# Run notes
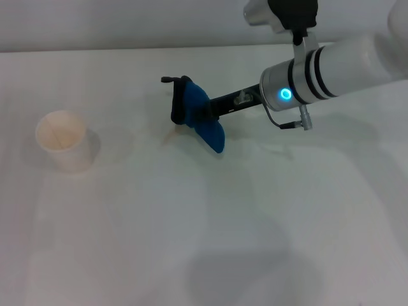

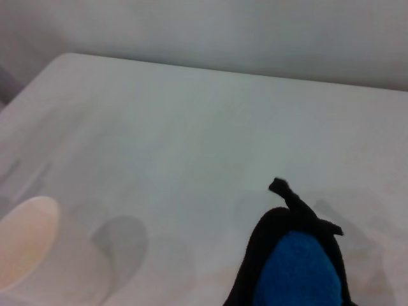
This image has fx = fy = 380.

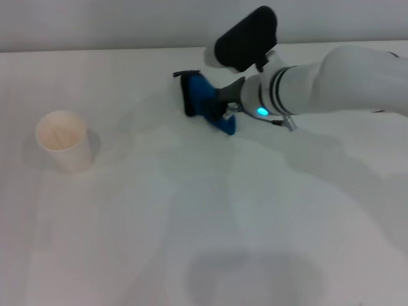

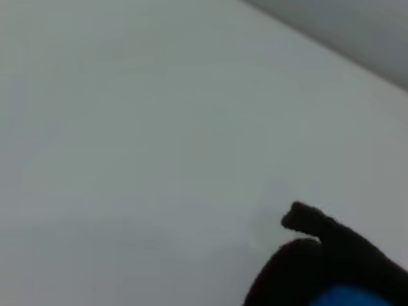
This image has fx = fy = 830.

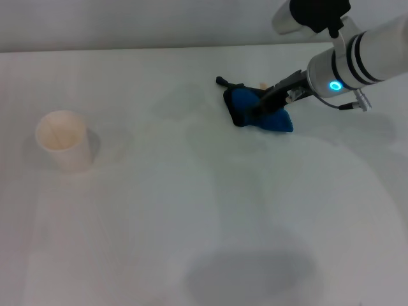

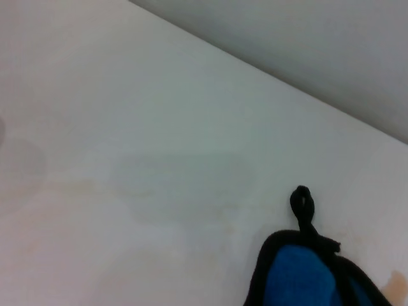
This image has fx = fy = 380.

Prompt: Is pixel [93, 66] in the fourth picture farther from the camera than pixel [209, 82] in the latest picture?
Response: No.

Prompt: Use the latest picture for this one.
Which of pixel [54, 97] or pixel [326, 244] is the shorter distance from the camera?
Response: Pixel [326, 244].

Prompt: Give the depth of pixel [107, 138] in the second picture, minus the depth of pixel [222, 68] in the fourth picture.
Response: 13.1 cm.

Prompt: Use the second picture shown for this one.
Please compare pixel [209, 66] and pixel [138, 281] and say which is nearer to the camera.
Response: Pixel [138, 281].

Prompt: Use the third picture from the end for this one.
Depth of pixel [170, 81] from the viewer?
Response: Around 29.5 cm.

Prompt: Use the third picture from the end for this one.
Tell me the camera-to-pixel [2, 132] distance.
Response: Around 26.8 cm.

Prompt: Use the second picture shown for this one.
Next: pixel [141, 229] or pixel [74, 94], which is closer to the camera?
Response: Pixel [141, 229].

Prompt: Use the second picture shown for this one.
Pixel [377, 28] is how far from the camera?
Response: Around 29.6 cm.

